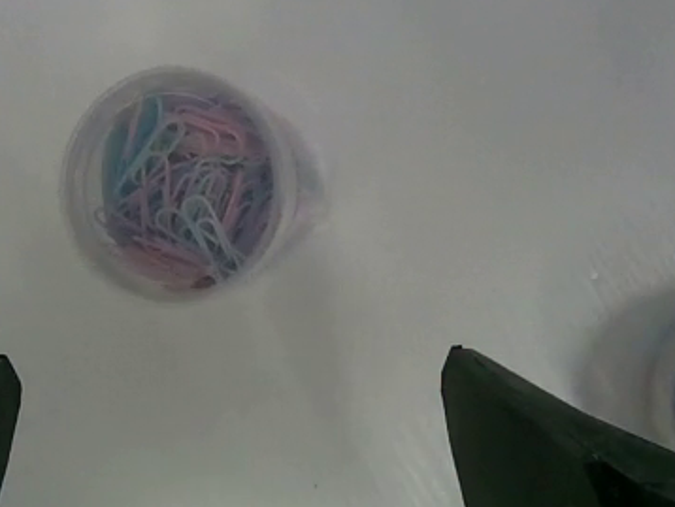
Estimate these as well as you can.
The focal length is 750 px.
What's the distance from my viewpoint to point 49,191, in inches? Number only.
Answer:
9.2
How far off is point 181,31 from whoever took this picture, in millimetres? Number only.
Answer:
231
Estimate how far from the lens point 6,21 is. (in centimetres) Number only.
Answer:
23.7
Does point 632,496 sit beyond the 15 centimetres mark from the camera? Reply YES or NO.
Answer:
NO.
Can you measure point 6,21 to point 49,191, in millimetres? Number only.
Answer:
59
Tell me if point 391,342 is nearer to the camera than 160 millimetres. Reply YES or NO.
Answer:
NO.
